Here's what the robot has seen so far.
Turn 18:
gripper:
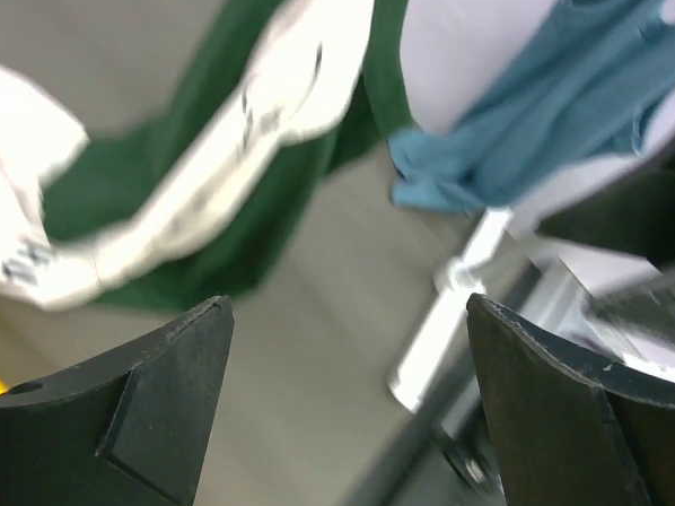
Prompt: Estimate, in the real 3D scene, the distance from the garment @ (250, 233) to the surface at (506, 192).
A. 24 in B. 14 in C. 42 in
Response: B. 14 in

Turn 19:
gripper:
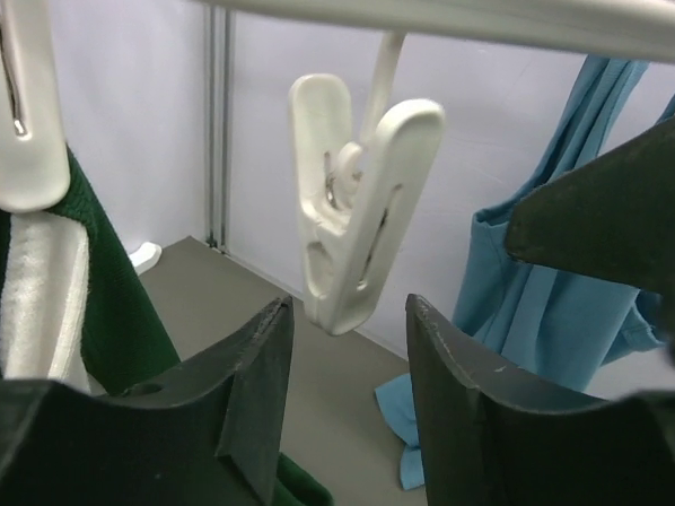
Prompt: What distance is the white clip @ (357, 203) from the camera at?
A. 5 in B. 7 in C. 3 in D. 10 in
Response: C. 3 in

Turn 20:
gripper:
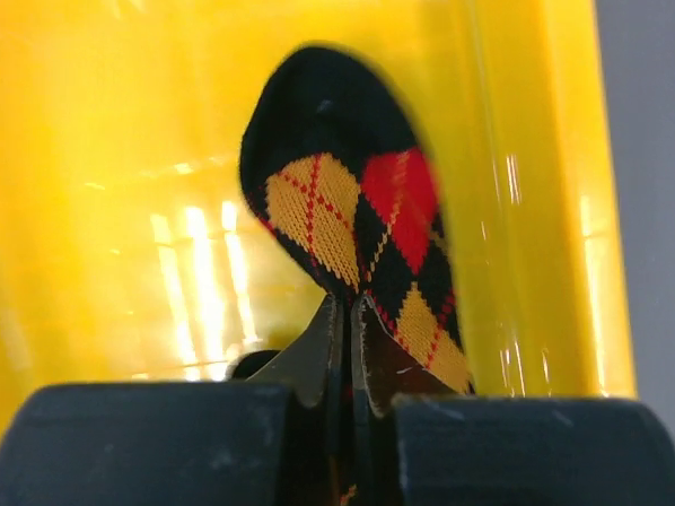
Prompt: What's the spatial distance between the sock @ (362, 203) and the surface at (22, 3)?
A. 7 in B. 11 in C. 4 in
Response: A. 7 in

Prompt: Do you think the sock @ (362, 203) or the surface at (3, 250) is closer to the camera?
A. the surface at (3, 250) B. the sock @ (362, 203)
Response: B. the sock @ (362, 203)

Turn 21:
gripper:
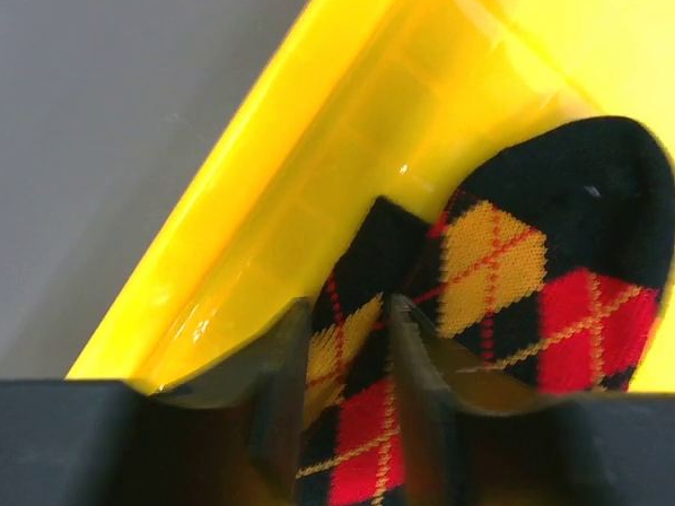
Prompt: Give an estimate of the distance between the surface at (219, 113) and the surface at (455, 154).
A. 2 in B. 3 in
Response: B. 3 in

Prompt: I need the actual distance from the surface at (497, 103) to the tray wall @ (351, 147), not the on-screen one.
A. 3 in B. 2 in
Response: B. 2 in

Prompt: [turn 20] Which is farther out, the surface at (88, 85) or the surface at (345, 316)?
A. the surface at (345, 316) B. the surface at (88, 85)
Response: B. the surface at (88, 85)

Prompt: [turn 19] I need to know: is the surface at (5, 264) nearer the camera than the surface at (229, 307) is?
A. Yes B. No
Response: A. Yes

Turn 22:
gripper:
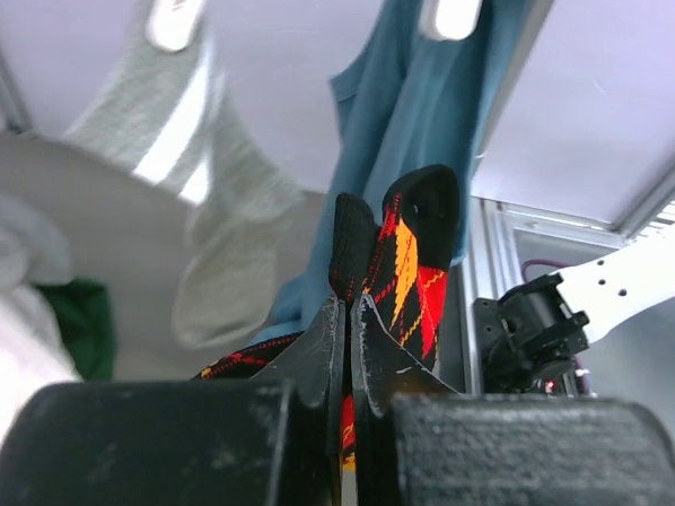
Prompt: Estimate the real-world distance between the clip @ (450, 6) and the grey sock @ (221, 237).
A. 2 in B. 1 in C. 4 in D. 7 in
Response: D. 7 in

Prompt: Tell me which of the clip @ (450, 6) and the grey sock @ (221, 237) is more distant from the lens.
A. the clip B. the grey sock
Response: B. the grey sock

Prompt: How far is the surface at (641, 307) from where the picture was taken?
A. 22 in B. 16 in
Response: B. 16 in

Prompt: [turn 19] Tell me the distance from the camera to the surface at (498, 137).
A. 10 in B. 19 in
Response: B. 19 in

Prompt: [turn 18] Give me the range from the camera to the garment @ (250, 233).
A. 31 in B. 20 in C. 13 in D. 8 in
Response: C. 13 in

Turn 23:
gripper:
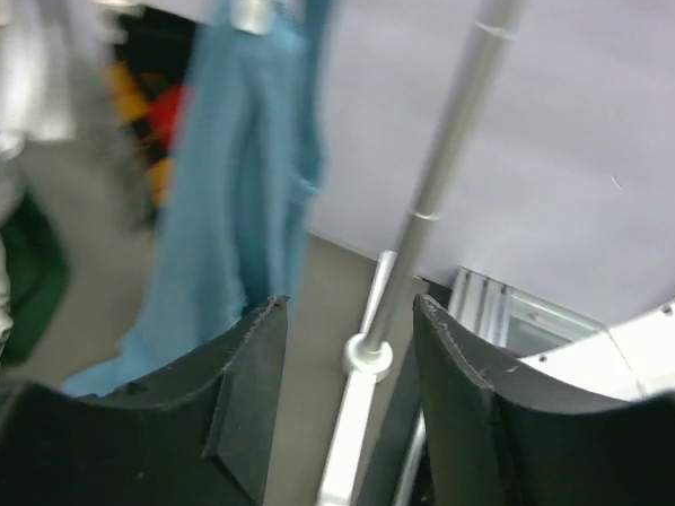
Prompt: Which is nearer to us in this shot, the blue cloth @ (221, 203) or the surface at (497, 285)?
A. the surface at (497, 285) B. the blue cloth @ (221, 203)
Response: B. the blue cloth @ (221, 203)

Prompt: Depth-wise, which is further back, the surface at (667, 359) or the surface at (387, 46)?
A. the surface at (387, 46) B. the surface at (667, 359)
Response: A. the surface at (387, 46)

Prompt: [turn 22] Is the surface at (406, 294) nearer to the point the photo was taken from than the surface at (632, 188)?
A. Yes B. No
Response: A. Yes

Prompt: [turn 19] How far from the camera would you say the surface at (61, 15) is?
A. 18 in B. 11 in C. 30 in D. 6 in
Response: A. 18 in

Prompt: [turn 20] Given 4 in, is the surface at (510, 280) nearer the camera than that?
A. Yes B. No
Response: B. No

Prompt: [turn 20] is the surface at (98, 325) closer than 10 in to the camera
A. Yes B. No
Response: A. Yes

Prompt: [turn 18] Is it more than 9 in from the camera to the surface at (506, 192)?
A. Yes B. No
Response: A. Yes

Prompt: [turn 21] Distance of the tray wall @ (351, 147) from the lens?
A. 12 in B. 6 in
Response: B. 6 in

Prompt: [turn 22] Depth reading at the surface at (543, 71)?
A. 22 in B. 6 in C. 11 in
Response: A. 22 in

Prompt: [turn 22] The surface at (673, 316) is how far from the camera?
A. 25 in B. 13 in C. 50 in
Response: A. 25 in

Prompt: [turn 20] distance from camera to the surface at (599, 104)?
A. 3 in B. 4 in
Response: B. 4 in

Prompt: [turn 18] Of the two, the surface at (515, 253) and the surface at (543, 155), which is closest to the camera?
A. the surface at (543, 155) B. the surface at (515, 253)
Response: A. the surface at (543, 155)

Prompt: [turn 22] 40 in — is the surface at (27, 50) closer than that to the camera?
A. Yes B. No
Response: A. Yes

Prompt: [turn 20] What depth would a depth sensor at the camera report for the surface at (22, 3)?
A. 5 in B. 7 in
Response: B. 7 in

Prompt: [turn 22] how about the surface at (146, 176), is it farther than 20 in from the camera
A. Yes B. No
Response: B. No

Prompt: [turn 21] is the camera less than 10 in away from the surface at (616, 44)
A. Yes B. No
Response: A. Yes

